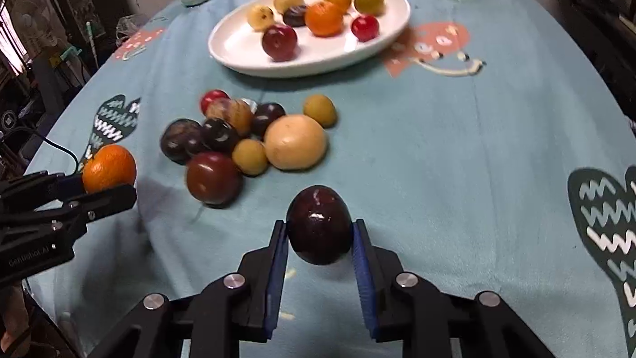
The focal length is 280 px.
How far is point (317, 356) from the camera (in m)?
0.124
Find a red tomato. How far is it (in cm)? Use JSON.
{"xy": [366, 27], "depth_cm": 27.5}
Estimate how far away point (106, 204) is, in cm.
13.0
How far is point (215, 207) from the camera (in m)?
0.197
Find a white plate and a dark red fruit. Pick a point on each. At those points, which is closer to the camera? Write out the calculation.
White plate: at (234, 43), depth ≈ 33.6 cm
Dark red fruit: at (319, 224), depth ≈ 11.3 cm
Compare the depths: 11.3 < 33.6
Closer to the camera: dark red fruit
